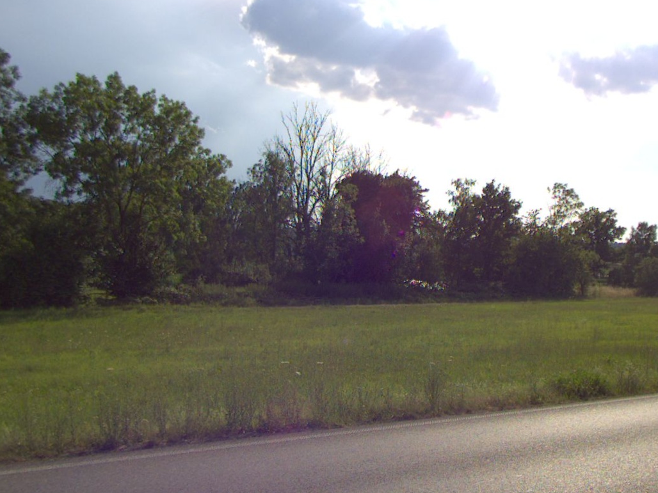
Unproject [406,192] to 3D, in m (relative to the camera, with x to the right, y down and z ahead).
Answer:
(7.96, -5.31, 64.81)

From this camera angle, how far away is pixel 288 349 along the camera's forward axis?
59.4 ft

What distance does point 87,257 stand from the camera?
1414 inches

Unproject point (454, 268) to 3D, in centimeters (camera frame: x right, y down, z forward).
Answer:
(1438, 240, 7106)

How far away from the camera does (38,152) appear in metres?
36.4

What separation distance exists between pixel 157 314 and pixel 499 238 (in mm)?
50575

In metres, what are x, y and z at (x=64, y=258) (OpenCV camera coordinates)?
(-14.87, 0.69, 36.61)

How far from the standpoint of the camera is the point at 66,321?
86.0ft

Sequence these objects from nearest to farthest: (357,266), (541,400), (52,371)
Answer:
(541,400)
(52,371)
(357,266)

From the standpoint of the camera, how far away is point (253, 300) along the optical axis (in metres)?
42.9

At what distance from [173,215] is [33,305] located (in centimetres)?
946

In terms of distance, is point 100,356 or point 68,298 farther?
point 68,298

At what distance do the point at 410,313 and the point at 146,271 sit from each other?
57.9 ft

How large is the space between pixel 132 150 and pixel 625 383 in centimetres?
3554

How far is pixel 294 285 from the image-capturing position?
47749 millimetres

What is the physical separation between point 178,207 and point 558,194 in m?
51.8

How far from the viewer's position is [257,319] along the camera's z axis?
97.7 ft

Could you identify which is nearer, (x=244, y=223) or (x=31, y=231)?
(x=31, y=231)

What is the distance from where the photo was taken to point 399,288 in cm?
5415

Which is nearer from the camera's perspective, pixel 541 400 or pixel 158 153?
pixel 541 400

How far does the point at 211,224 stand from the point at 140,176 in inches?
629

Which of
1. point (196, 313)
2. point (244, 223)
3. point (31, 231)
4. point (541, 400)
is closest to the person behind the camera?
point (541, 400)

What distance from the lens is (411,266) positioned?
57.5 metres
